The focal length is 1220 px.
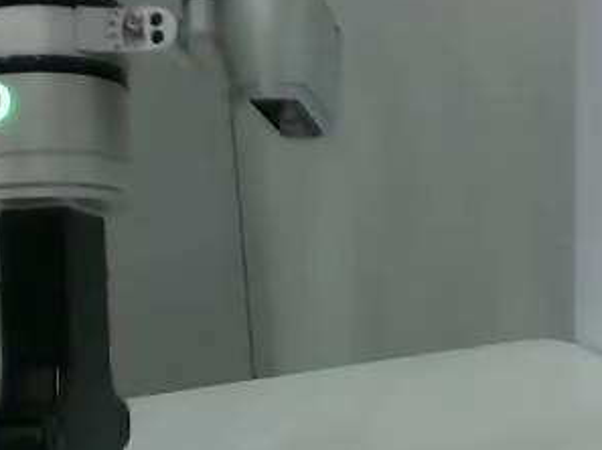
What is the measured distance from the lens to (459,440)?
81.2 centimetres

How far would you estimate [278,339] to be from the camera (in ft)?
6.721

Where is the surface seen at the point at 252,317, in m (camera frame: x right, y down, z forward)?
(-0.087, 0.165, 2.190)

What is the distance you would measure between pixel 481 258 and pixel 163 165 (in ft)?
3.153

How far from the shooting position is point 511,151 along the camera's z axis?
3.930 feet

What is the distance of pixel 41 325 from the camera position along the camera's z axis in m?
0.419

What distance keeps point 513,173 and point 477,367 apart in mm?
293

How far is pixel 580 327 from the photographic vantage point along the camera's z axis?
102.1 cm

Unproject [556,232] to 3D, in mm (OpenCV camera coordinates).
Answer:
(235, 7, 1136)

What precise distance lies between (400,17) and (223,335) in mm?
954

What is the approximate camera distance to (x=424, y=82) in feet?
4.492

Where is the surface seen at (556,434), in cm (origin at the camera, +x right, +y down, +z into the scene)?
(17.1, 14.1, 81.7)

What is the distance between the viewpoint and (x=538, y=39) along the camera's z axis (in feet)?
3.713

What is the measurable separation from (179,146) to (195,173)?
0.054 meters

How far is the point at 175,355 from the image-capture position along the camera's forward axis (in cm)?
222.4

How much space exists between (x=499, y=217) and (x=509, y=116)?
105 mm

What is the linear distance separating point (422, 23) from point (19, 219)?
0.988 meters

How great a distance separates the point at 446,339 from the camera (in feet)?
4.569
